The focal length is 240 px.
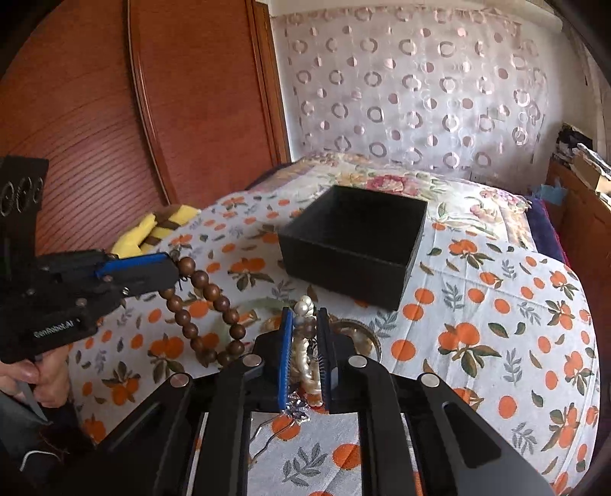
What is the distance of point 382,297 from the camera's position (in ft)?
0.655

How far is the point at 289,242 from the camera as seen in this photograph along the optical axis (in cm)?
22.3

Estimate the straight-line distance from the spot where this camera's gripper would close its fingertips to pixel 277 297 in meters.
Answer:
0.115

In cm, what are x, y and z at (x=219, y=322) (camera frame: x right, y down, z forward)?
(-8.6, 6.5, 22.1)

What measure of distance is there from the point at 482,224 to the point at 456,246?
679 millimetres

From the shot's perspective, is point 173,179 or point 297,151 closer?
point 173,179

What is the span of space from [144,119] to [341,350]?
3.064 ft

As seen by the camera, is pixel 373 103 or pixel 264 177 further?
pixel 373 103

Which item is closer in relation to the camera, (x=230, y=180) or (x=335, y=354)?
(x=335, y=354)

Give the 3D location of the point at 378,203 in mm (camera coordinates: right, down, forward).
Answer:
(92, -66, 277)

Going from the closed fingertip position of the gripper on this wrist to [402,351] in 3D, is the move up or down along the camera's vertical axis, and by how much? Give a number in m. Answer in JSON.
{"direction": "down", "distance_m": 0.041}

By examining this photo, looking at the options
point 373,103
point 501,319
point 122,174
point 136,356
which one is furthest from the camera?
point 373,103

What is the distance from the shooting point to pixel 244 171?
1137mm

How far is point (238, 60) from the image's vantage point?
83.0cm

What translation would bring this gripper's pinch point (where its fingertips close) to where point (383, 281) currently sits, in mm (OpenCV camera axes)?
(65, -16, 58)

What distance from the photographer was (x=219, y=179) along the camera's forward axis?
3.299ft

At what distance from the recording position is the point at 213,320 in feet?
0.732

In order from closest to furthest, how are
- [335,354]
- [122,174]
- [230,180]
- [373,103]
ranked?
[335,354] < [122,174] < [230,180] < [373,103]

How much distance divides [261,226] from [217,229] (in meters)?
0.080

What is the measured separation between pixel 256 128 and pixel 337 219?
1.069m

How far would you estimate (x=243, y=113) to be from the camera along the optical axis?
99.8 cm

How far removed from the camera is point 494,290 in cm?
19.5

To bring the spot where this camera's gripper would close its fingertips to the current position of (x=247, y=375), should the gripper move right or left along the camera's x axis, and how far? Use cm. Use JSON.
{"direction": "left", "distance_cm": 2.0}

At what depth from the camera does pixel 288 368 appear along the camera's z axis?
79 mm

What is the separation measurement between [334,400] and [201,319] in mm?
199

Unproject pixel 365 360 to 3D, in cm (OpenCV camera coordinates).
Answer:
(2.2, 3.8, 7.8)

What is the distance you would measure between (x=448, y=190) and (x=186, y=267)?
1.158 m
